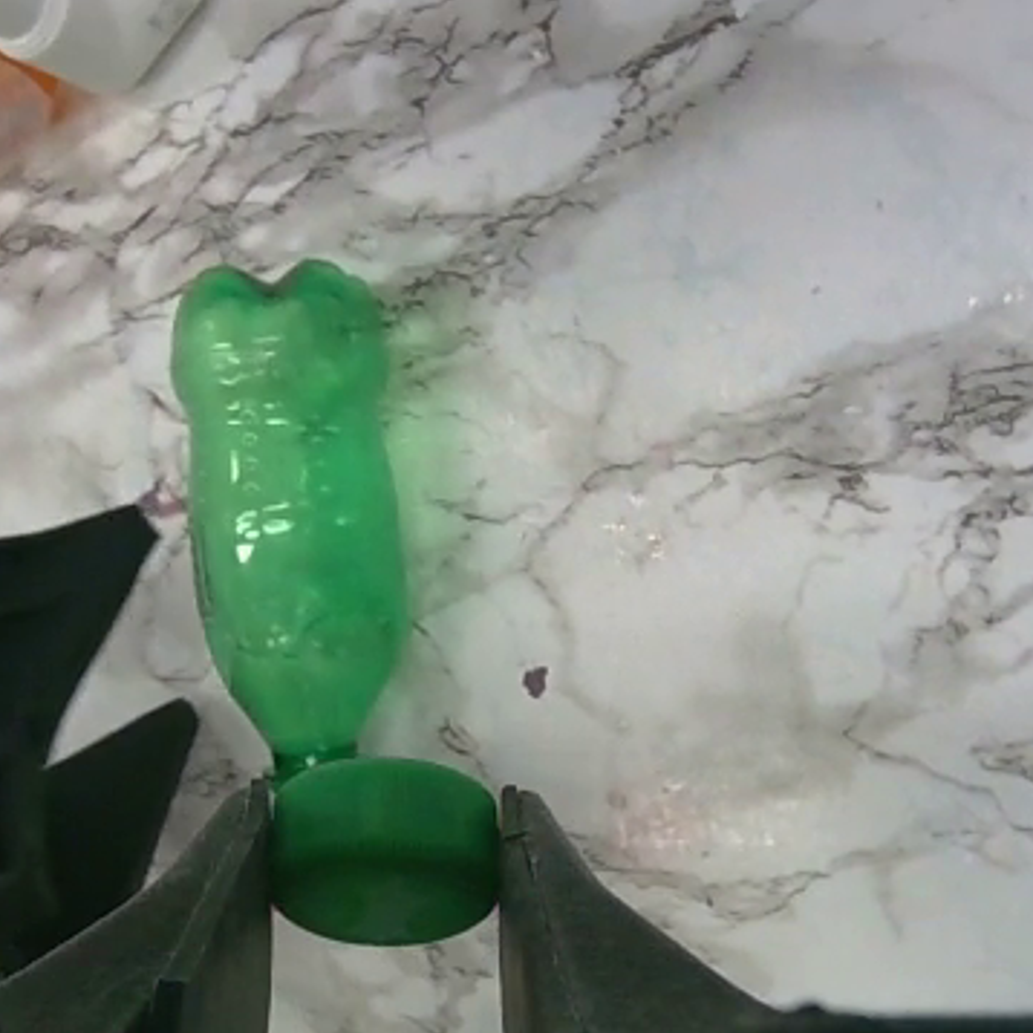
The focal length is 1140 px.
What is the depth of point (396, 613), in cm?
32.2
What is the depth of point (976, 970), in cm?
29.8
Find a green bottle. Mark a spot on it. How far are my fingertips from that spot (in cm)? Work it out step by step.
Where the fingertips would meet: at (400, 823), depth ~ 14.9 cm
Green bottle: at (388, 841), depth ~ 13.7 cm
Ahead = object depth - fingertip depth = 13.7 - 14.9 = -1.2 cm
Right of the fingertips ~ -0.1 cm
Down from the fingertips ~ 0.1 cm
Distance = sqrt(ahead**2 + right**2 + down**2) = sqrt((-1.2)**2 + (-0.1)**2 + 0.1**2) = 1.2 cm
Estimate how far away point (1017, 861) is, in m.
0.289
